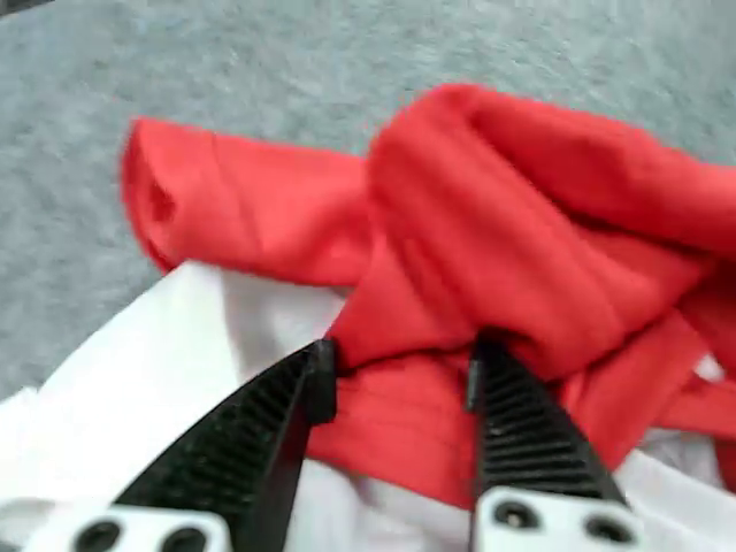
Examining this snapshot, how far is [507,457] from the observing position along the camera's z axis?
0.292ft

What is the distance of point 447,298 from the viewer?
0.128 meters

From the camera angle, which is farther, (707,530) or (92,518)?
(707,530)

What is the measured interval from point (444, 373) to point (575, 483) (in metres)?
0.048

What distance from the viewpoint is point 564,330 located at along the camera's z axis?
0.120 meters

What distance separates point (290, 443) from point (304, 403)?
0.042 ft

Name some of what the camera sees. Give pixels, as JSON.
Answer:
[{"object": "red shirt", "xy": [507, 230]}, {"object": "white shirt", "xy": [150, 390]}]

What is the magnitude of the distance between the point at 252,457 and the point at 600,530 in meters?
0.055

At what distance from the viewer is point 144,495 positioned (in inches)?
3.22

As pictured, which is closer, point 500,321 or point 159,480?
point 159,480

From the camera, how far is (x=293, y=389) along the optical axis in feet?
0.375

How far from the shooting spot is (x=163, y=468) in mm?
87

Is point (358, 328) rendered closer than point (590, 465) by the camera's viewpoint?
No

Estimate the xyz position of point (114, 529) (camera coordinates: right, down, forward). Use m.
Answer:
(-0.033, 0.036, 0.073)

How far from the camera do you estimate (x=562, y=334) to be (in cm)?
12.0

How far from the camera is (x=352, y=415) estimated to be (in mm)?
125

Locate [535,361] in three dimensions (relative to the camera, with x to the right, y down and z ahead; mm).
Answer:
(43, 22, 125)
